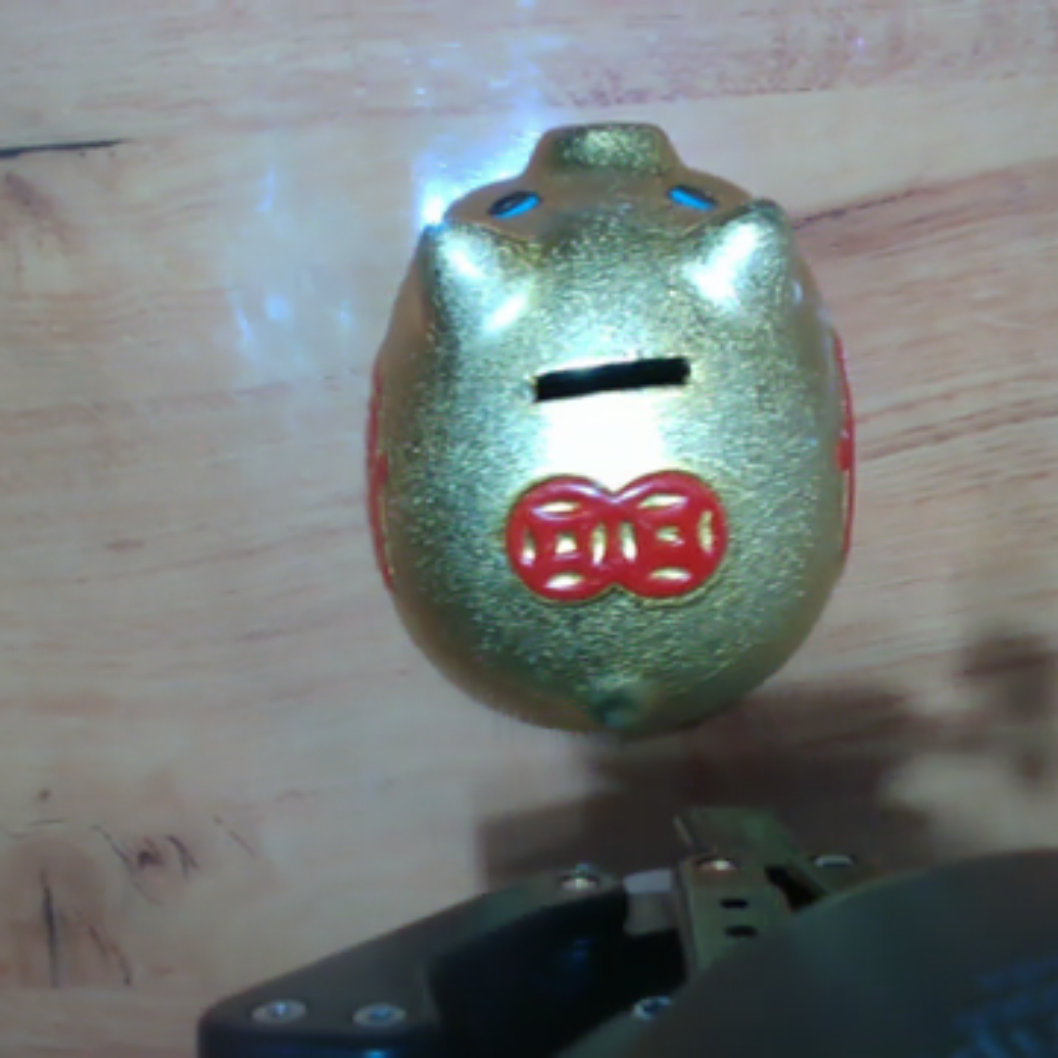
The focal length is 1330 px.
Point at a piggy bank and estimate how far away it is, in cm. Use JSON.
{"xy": [609, 454], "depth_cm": 30.2}
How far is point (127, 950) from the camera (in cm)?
44.0
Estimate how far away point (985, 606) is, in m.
0.423
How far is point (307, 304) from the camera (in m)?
0.425
